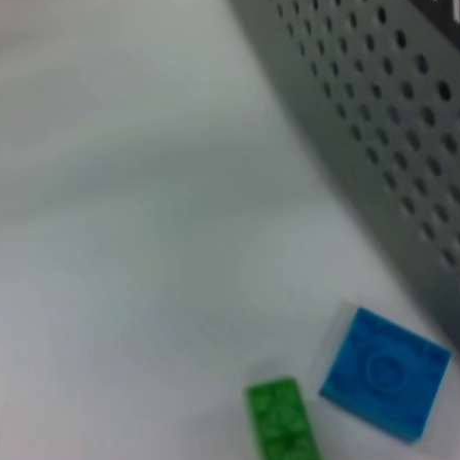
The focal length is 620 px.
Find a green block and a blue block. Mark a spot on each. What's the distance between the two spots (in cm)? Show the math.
Green block: pixel (279, 416), depth ~ 19.8 cm
Blue block: pixel (386, 374), depth ~ 20.5 cm
Offset in the image plane ~ 3.8 cm
Depth offset = 20.5 - 19.8 = 0.7 cm
Distance = sqrt(offset in the image plane**2 + depth offset**2) = sqrt(3.8**2 + 0.7**2) = 3.9 cm
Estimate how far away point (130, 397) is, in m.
0.211
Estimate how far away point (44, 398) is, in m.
0.211
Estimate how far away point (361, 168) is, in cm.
22.1
